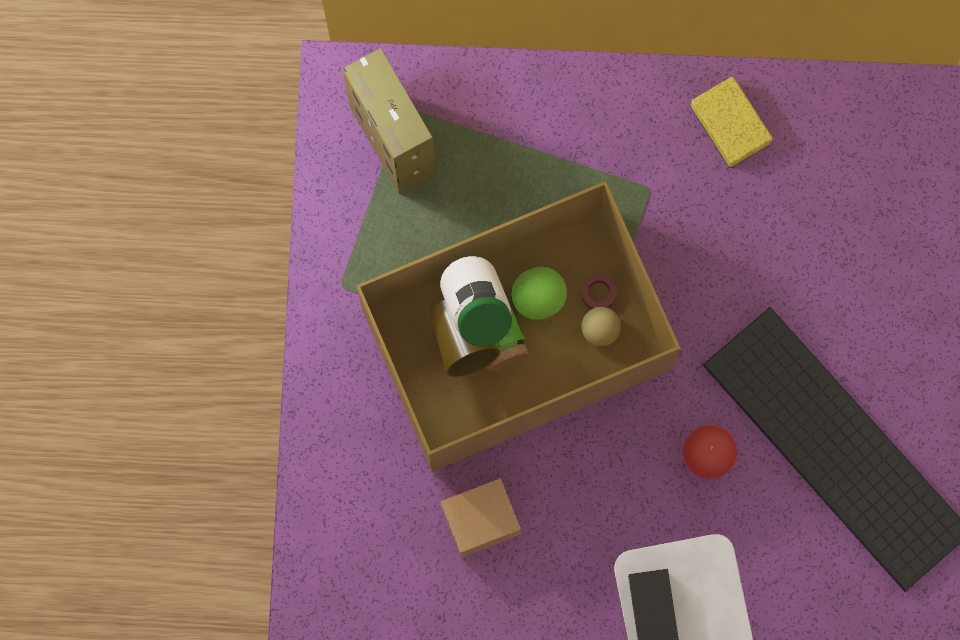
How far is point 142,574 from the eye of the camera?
5.141m

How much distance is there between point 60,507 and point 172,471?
20.5 cm

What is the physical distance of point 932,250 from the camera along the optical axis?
429.8 centimetres

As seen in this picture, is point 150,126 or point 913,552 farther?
point 150,126

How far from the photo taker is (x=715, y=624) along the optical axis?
13.270ft

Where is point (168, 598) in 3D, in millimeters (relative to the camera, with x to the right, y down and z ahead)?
(-542, 485, 5133)

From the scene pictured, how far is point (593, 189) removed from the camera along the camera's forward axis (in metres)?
4.144

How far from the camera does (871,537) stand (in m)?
4.203

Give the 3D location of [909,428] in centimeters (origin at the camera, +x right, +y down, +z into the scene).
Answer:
(61.9, 15.6, 424.9)

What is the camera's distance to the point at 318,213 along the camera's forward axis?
4.316 m

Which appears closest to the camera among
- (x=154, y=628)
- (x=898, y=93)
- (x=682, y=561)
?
(x=682, y=561)

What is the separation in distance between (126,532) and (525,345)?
116.7cm

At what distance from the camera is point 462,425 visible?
4.250 m

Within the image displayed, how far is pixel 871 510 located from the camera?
165.75 inches

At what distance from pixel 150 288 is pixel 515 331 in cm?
120.8

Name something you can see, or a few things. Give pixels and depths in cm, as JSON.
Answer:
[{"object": "ball", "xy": [601, 326], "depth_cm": 421.8}]

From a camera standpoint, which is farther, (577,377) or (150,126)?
(150,126)

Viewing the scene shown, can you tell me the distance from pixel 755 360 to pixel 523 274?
0.358 metres
